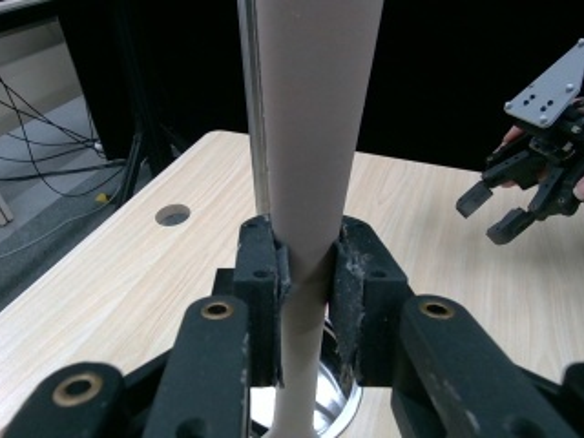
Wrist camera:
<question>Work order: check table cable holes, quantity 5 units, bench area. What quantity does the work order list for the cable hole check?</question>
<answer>The work order lists 5 units.</answer>
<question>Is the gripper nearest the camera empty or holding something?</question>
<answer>It is holding a long, pale object between its fingers.</answer>
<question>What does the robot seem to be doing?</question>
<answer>Holding a long, pale object over a metal container.</answer>
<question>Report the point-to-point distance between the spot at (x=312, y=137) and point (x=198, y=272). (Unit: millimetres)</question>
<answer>Straight line: 422 mm.</answer>
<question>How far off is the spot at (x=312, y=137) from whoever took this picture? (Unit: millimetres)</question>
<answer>About 73 mm.</answer>
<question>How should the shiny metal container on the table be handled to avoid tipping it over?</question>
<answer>Steady it and move it slowly.</answer>
